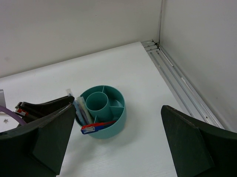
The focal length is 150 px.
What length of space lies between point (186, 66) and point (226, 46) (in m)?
0.20

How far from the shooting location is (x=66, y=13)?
21.62 inches

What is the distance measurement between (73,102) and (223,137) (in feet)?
1.19

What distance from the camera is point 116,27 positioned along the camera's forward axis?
0.65 metres

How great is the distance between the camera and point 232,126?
0.43 meters

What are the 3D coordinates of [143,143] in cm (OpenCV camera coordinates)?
(7.5, 16.2, 42.2)

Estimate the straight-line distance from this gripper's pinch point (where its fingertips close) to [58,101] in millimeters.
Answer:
250

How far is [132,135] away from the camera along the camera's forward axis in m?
0.44

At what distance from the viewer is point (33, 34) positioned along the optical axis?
0.58 meters

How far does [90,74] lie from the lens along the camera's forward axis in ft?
2.06

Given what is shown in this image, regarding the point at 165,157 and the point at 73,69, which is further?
the point at 73,69

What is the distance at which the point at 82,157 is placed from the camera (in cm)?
42.0

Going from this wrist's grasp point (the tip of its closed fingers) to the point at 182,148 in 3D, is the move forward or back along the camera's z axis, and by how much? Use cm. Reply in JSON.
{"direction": "back", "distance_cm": 4.9}

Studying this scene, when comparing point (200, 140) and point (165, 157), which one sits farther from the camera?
point (165, 157)

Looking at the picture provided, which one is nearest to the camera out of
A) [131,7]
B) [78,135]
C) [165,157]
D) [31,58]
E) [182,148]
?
[182,148]

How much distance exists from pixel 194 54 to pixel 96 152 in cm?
46.7

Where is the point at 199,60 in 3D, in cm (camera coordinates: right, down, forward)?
(28.4, -9.6, 50.3)

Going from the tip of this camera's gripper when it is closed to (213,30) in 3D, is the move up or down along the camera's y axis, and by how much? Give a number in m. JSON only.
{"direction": "up", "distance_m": 0.184}

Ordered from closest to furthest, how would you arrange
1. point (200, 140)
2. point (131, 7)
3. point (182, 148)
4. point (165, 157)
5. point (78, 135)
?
point (200, 140), point (182, 148), point (165, 157), point (78, 135), point (131, 7)

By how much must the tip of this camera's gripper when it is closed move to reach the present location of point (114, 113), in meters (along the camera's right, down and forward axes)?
(-0.008, 0.055, 0.279)

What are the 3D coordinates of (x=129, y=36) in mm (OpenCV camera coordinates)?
(57, -248, 696)

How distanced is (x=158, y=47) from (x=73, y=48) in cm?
40.6

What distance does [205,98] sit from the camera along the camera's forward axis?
1.713 ft

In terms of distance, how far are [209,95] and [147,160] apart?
12.17 inches

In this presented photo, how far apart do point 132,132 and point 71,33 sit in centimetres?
47.2

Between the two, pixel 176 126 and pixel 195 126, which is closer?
pixel 195 126

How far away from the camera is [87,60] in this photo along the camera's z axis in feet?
2.24
